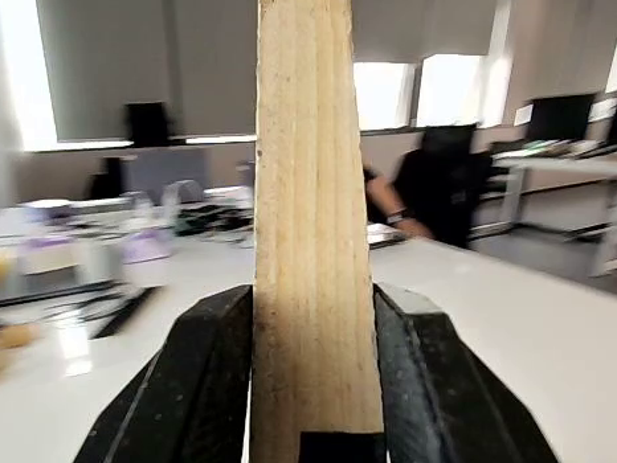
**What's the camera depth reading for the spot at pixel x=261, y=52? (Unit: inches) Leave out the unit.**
4.8

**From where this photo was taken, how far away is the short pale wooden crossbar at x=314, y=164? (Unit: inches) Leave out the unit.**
4.2

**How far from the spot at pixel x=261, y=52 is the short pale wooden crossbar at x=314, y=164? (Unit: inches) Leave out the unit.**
1.6

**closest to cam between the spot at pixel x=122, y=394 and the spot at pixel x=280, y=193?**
spot at pixel x=122, y=394

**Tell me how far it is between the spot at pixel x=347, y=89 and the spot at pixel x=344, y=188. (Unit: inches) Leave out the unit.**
1.2

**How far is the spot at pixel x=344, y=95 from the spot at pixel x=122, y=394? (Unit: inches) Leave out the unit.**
3.6

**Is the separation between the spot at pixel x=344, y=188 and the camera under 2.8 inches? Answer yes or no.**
No.

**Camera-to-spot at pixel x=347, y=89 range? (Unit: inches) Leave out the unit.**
4.6

